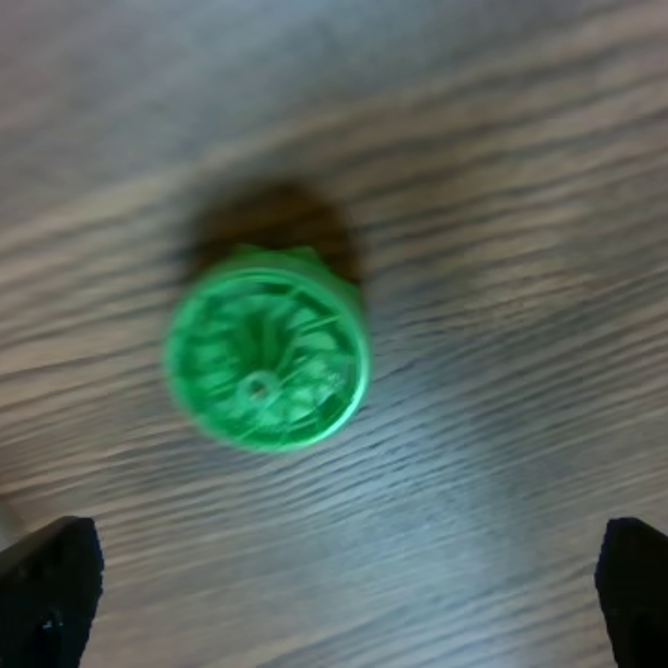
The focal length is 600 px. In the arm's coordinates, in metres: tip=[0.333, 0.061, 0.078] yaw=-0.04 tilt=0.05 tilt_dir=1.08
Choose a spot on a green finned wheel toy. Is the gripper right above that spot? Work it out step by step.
Green finned wheel toy: pixel (268, 340)
Where the gripper would land: (335, 385)
Error right in the image ~ -0.016 m
Error up in the image ~ 0.011 m
Image right, in the arm's axes = (cos(yaw), sin(yaw)) = (cos(-0.04), sin(-0.04)) = (0.999, -0.040)
Image up, in the arm's axes = (-sin(yaw), cos(yaw)) = (0.040, 0.999)
Move = error right * image right + error up * image up = -0.016 * (0.999, -0.040) + 0.011 * (0.040, 0.999) = (-0.016, 0.012) m
New position = tip + move = (0.333, 0.061) + (-0.016, 0.012) = (0.317, 0.073) m
Length of the move = sqrt((-0.016)**2 + 0.012**2) = 0.02000 m
Lined up (within 0.02 m)? 0.02000 >= 0.02, so no
